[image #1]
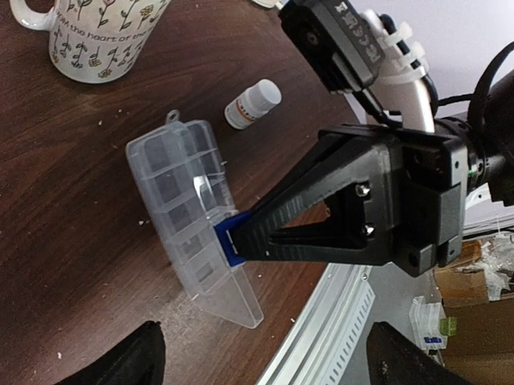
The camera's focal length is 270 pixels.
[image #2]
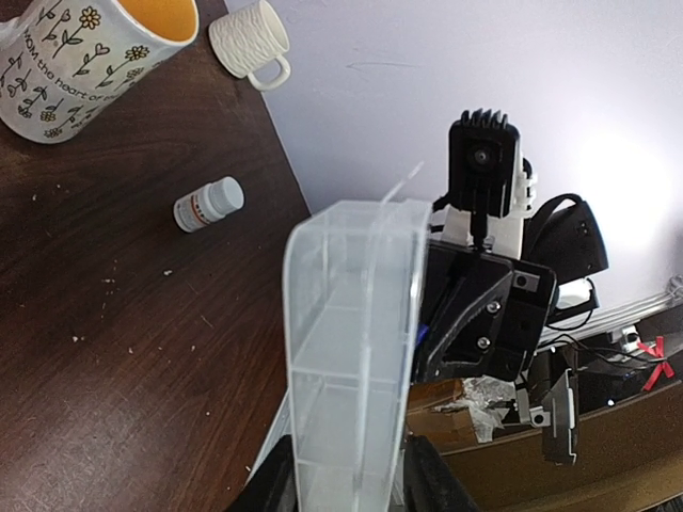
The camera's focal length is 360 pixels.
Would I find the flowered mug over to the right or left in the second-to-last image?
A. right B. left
B
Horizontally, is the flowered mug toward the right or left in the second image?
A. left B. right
A
